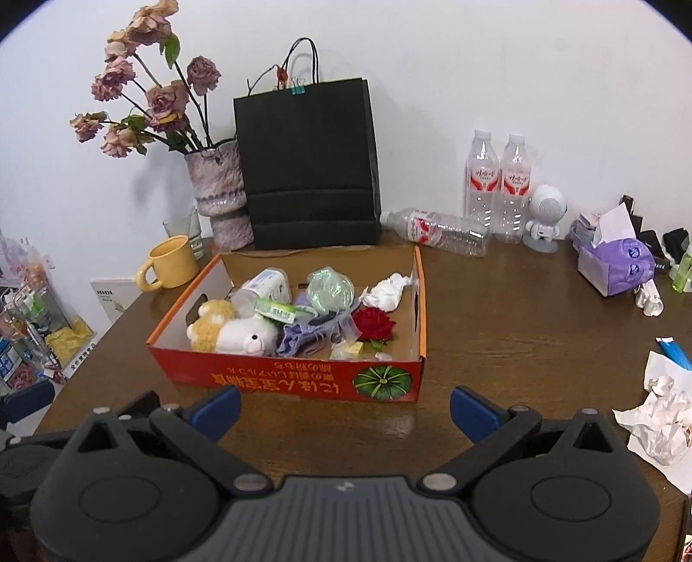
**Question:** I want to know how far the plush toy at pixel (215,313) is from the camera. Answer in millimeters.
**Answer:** 404 mm

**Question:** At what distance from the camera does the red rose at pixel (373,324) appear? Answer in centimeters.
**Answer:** 39.6 cm

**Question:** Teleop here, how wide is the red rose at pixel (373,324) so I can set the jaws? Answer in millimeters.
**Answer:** 54 mm

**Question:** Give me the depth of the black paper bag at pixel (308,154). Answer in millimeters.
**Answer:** 523 mm

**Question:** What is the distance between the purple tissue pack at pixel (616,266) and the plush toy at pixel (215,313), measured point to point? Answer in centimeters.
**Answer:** 62.3 cm

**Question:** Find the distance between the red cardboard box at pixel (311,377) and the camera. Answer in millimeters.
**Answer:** 322 mm

